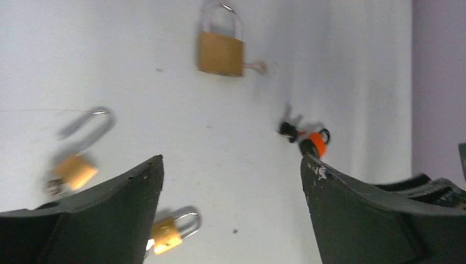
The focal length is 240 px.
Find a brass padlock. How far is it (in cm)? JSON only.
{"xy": [167, 237], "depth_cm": 28.4}
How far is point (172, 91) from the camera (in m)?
0.300
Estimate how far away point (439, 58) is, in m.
0.594
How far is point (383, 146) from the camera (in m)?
0.539
